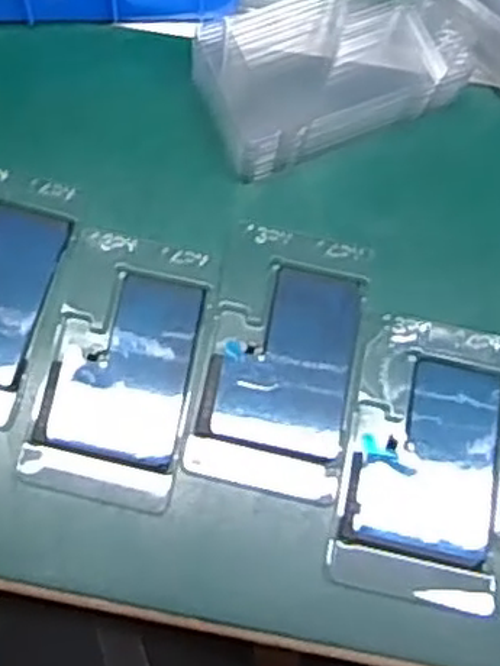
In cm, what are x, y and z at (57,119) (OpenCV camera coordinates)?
(-10.6, -11.7, 45.4)

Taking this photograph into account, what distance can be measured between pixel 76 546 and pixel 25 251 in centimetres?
14.4

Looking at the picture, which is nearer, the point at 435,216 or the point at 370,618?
the point at 370,618

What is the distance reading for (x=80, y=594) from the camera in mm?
397

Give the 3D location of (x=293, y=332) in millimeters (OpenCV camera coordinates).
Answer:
(20, -2, 430)

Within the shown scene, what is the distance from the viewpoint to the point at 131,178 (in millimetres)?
440

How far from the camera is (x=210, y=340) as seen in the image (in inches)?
16.84

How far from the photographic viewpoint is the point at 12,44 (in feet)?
1.51

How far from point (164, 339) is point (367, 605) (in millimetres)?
151

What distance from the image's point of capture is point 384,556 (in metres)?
0.41

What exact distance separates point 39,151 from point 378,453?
0.23 meters

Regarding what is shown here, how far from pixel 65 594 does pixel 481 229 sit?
0.895 ft

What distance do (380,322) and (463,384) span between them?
0.05 meters

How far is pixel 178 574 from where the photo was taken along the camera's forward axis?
40.7 cm

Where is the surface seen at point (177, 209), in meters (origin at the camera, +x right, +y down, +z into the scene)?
(-0.038, -0.065, 0.439)

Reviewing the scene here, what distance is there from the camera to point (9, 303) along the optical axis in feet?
1.38

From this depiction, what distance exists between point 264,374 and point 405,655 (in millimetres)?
136

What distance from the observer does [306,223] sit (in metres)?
0.44

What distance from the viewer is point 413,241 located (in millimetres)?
452

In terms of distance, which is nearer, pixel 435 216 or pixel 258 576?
pixel 258 576
